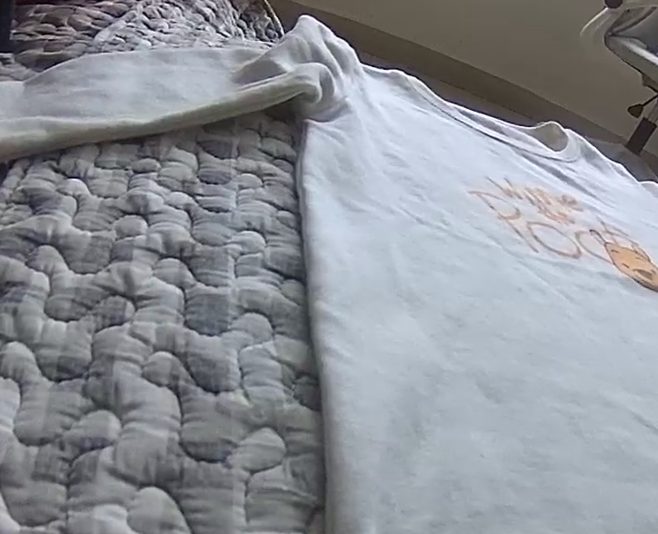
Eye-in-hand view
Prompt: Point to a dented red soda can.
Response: There isn't a dented red soda can in this view.

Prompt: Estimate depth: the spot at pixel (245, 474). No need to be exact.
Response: Roughly 17 centimetres.

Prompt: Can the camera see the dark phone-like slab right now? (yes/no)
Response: No

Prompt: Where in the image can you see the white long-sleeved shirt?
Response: (535, 368)

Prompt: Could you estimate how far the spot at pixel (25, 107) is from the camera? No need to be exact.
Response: About 32 centimetres.

